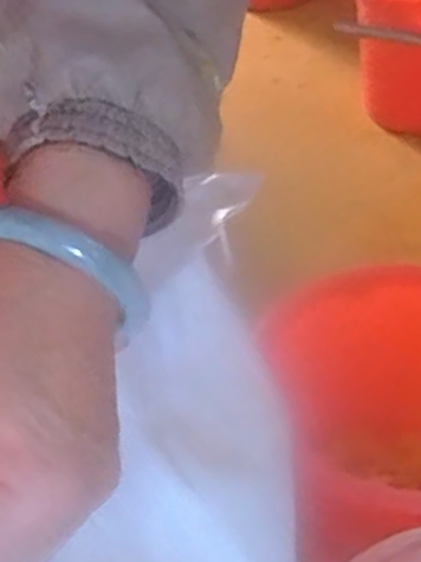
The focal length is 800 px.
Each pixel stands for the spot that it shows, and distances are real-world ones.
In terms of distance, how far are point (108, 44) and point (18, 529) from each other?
0.144 meters

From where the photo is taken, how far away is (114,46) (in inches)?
9.74

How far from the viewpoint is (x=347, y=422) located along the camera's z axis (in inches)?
37.61

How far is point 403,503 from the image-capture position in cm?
67.9

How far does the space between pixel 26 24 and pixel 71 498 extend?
0.141 m

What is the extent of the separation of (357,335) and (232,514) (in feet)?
1.880

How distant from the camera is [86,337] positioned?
22.7 cm

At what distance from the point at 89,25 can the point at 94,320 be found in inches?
3.55

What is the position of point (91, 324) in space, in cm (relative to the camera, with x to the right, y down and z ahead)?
(-3.4, 1.3, 22.9)

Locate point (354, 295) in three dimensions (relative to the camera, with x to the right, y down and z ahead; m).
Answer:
(0.167, 0.018, 0.933)

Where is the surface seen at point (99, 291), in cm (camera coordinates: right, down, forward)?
(-3.2, 0.3, 23.1)

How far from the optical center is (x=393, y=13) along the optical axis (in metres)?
1.546

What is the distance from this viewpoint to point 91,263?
22.9cm

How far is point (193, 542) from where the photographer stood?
370 millimetres

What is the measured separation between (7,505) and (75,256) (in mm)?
70

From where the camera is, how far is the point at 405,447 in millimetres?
917

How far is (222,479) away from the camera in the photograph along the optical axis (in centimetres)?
39.1
